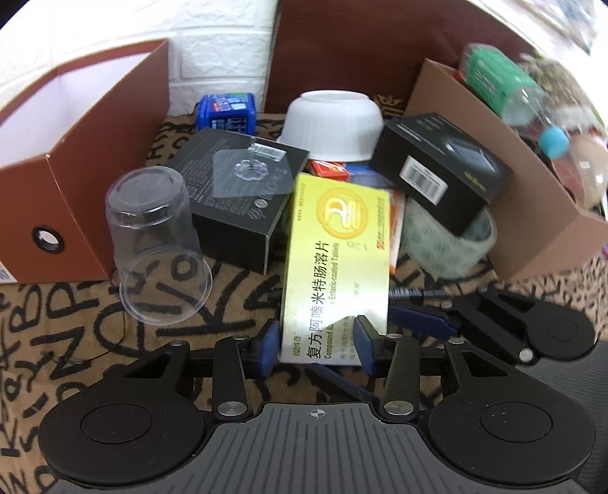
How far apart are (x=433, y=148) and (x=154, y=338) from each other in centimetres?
23.7

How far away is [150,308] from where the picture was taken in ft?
0.53

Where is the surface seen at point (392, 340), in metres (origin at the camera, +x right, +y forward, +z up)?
(0.030, 0.105, -0.032)

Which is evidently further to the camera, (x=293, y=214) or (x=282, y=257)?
(x=282, y=257)

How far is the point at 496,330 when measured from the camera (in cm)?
12.2

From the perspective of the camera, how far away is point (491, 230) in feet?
0.73

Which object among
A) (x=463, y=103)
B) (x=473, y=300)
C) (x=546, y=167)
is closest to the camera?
(x=473, y=300)

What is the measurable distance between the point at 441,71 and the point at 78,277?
449 mm

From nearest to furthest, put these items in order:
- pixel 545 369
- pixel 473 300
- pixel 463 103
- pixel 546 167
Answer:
pixel 545 369 → pixel 473 300 → pixel 546 167 → pixel 463 103

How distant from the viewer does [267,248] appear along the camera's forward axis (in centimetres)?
17.6

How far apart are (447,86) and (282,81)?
0.22 meters

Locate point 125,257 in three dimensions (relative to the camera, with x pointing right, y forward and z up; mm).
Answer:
(-100, 126, 0)

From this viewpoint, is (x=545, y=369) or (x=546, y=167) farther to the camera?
(x=546, y=167)

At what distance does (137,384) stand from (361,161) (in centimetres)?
23.4

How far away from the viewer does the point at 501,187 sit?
18.6 cm

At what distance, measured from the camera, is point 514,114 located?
205 millimetres

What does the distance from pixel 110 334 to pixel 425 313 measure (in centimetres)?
20.1

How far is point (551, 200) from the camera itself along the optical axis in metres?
0.18

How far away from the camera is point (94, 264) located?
0.15 metres

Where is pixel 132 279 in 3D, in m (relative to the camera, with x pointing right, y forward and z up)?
(-0.104, 0.138, -0.013)

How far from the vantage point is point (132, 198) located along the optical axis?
0.375ft

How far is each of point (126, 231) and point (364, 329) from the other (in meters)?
0.12

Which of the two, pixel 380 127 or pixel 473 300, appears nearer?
pixel 473 300
